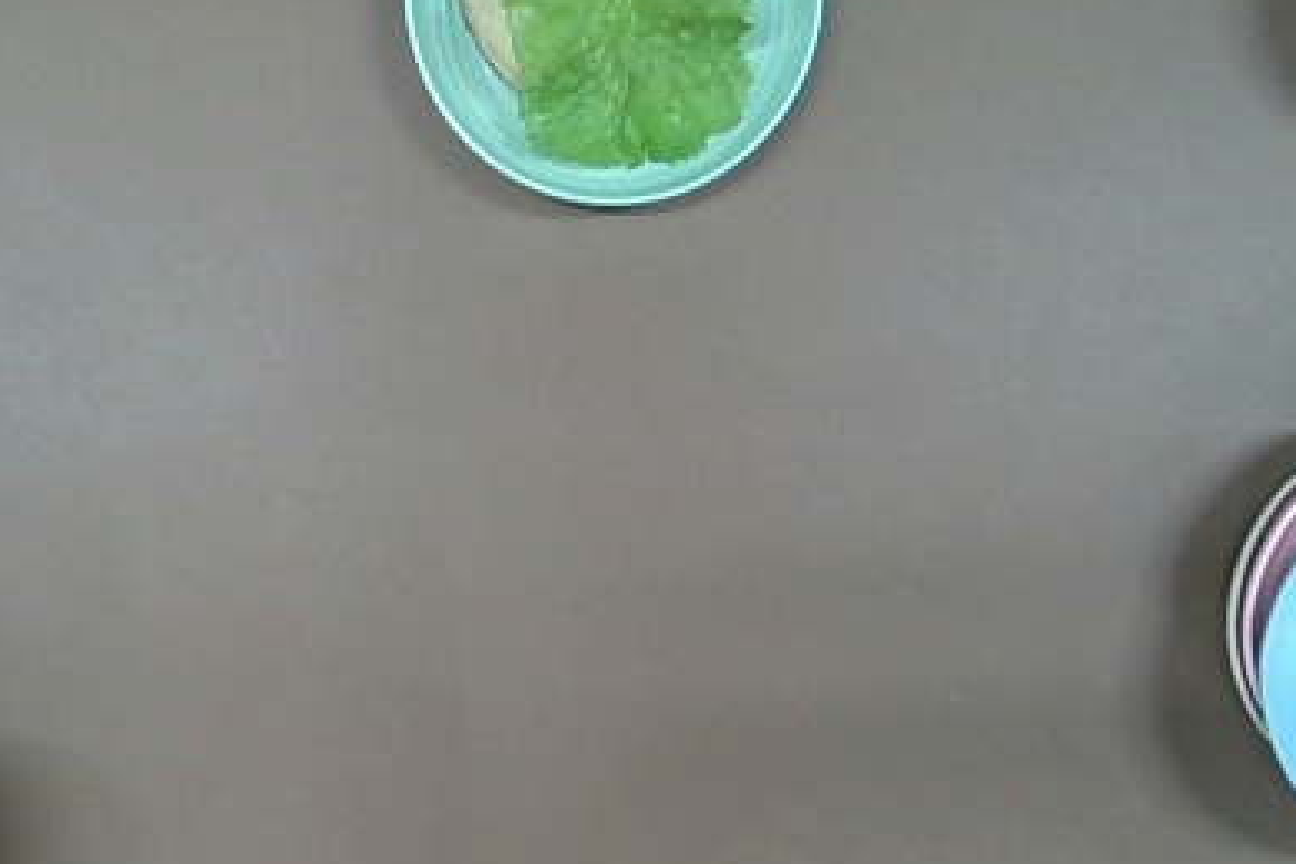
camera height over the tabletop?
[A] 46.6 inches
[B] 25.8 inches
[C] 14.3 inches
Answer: B
